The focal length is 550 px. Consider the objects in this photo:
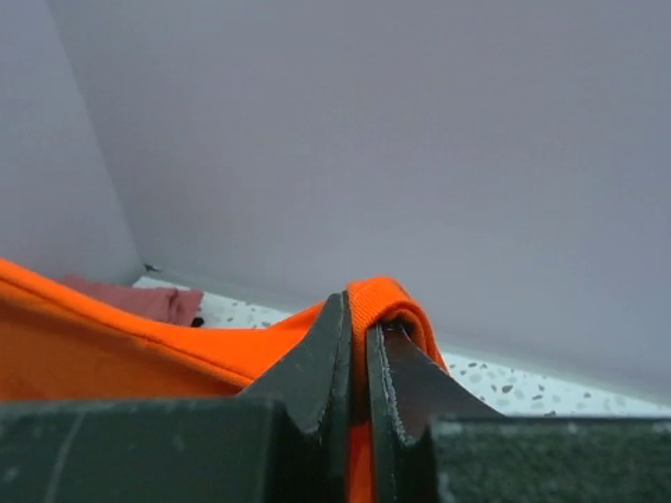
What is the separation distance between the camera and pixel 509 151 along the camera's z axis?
0.70 metres

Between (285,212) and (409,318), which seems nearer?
(409,318)

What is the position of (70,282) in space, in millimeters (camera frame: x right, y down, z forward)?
(-467, 54, 992)

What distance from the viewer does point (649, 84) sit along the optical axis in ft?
1.91

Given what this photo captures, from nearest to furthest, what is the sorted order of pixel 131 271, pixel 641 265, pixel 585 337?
pixel 641 265 < pixel 585 337 < pixel 131 271

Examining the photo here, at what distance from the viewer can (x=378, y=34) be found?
0.69 meters

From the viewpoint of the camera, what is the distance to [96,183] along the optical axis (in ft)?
3.48

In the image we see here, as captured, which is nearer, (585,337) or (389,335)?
(389,335)

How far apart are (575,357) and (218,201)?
2.147 ft

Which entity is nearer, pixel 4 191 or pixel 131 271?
pixel 4 191

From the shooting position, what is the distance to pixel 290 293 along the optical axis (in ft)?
3.44

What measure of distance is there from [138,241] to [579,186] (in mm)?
870

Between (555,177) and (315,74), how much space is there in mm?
351

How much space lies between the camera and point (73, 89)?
0.97m

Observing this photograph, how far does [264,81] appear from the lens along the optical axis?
0.80 metres

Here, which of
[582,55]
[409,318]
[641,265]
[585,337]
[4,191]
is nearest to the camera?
[409,318]

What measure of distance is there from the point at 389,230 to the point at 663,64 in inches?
16.97

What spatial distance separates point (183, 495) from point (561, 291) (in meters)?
0.83

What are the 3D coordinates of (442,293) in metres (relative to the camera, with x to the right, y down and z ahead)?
(0.174, 0.068, 0.884)

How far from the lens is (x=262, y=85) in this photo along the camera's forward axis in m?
0.81

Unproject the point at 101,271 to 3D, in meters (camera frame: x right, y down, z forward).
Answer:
(-0.466, 0.038, 1.117)

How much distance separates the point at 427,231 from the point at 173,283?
1.896ft

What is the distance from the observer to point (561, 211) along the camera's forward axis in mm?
713
